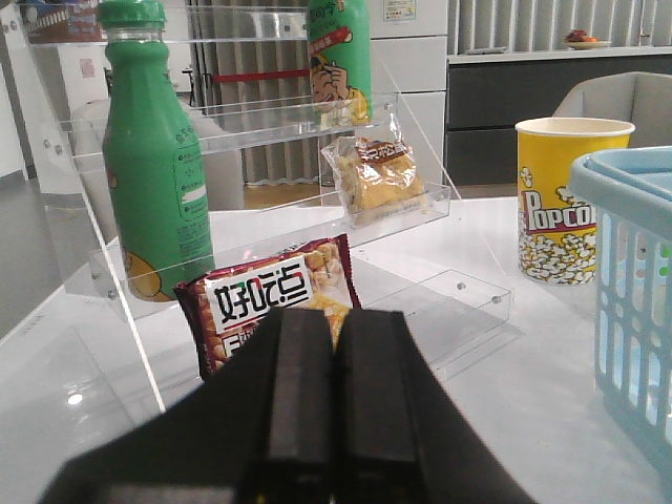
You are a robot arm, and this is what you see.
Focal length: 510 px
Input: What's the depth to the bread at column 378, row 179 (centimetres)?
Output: 49.9 centimetres
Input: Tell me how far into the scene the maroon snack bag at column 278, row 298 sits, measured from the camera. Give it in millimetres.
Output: 374 millimetres
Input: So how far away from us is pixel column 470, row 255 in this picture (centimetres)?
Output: 69.8 centimetres
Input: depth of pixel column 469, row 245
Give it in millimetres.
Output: 736 millimetres
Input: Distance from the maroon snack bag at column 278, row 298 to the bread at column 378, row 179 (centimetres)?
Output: 18.0 centimetres
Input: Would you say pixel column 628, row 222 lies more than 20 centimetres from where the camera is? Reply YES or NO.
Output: YES
